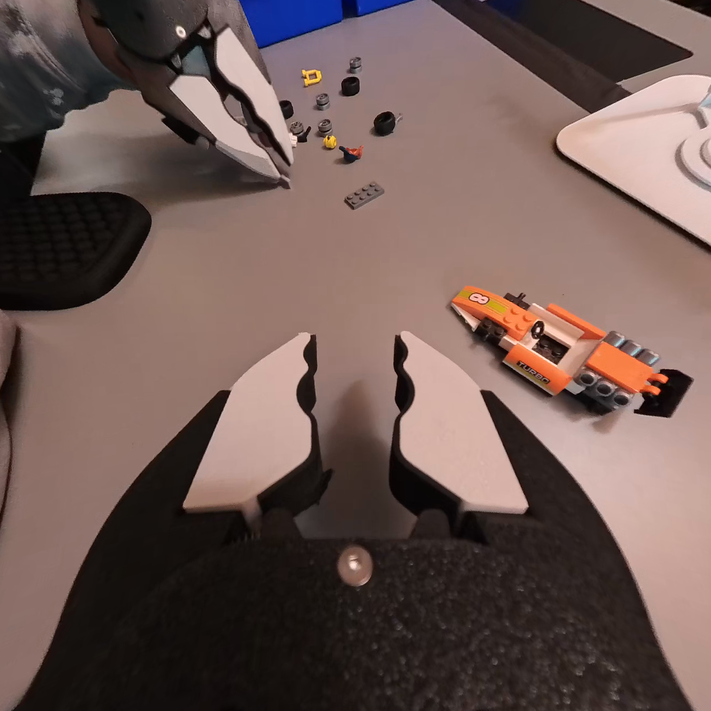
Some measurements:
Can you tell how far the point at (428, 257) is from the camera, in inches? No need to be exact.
Depth: 9 inches.
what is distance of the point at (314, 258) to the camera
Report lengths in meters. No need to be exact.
Roughly 0.24 meters from the viewpoint.
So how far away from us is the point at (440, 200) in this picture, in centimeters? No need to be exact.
I'd say 25 centimeters.
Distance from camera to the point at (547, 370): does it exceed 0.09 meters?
yes
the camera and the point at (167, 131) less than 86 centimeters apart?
yes
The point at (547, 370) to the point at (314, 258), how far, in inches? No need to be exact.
About 7 inches, straight-line.
